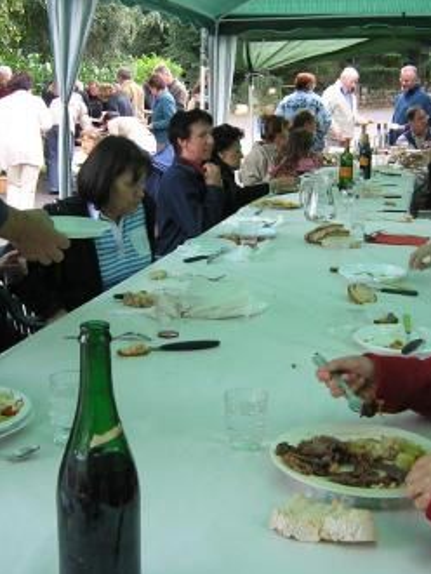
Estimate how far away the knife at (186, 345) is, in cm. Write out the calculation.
Edges: (154, 348), (220, 343)
True size parallel to the image plane ≈ 16.2 cm
Apparent size = √((220 − 154)² + (348 − 343)²) = 66 px
Focal length ≈ 830 px
Distance = focal length × true size ÷ apparent size = 830 × 16.2 ÷ 66 = 203.7 cm
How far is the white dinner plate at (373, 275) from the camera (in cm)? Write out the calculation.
Edges: (338, 273), (407, 273)
True size parallel to the image plane ≈ 24.1 cm
Apparent size = 407 − 338 = 69 px
Distance = focal length × true size ÷ apparent size = 830 × 24.1 ÷ 69 = 289.9 cm
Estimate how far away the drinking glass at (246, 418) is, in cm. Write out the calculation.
Edges: (246, 386), (246, 450)
True size parallel to the image plane ≈ 11.3 cm
Apparent size = 450 − 386 = 64 px
Distance = focal length × true size ÷ apparent size = 830 × 11.3 ÷ 64 = 146.5 cm
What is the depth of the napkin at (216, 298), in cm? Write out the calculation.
Edges: (154, 303), (265, 303)
True size parallel to the image plane ≈ 31.7 cm
Apparent size = 265 − 154 = 111 px
Distance = focal length × true size ÷ apparent size = 830 × 31.7 ÷ 111 = 237.0 cm
